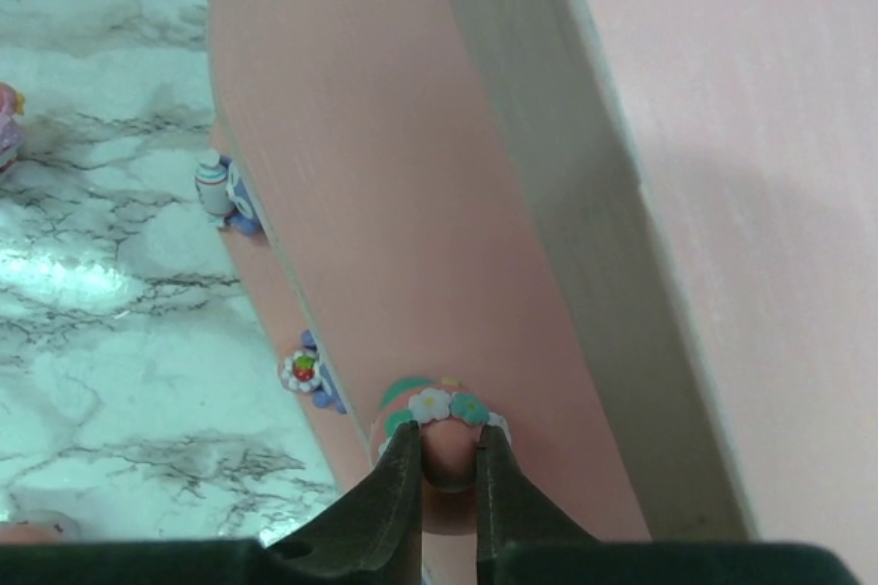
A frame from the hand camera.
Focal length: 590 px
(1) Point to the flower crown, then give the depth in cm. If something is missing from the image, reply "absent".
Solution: [446, 404], 16cm
